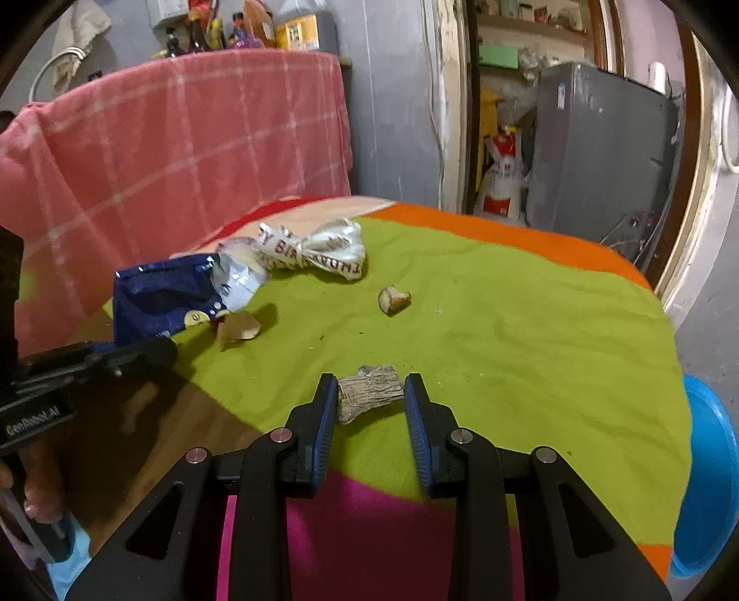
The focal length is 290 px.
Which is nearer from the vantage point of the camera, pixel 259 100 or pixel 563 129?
pixel 259 100

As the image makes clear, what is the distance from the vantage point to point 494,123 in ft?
3.736

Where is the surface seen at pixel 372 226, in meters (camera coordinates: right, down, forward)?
(0.005, -0.076, 0.260)

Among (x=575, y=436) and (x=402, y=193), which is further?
(x=402, y=193)

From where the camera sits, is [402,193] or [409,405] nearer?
[409,405]

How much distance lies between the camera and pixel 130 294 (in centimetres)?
11.1

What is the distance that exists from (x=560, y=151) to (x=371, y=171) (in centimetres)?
70.5

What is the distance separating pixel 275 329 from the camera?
0.583 ft

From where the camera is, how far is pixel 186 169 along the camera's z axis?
25.4 centimetres

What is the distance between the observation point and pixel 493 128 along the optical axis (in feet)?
3.785

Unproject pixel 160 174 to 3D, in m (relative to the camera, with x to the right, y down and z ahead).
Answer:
(-0.228, -0.147, 0.227)

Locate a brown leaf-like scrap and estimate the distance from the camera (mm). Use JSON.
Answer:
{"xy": [238, 329], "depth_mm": 167}

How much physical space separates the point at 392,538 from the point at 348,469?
0.119 feet

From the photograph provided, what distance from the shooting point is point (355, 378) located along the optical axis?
12.2 centimetres

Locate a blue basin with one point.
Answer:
(707, 481)

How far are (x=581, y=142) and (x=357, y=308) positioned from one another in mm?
988

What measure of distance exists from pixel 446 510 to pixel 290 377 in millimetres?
103

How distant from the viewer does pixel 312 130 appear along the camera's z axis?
43.0 cm

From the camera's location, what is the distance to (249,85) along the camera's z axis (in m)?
0.278
